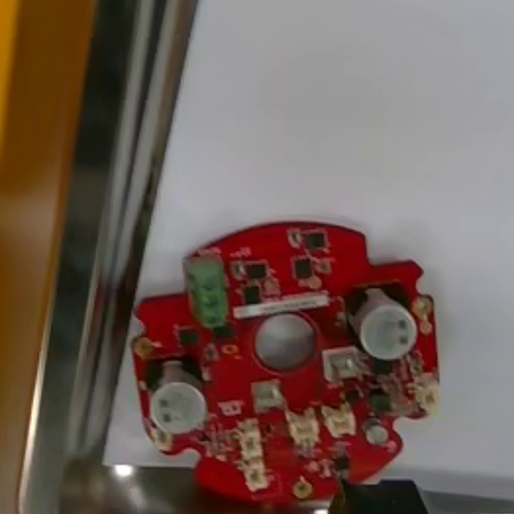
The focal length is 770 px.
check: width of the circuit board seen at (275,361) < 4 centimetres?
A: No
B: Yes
A
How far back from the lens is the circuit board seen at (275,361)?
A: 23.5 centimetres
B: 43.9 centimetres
A
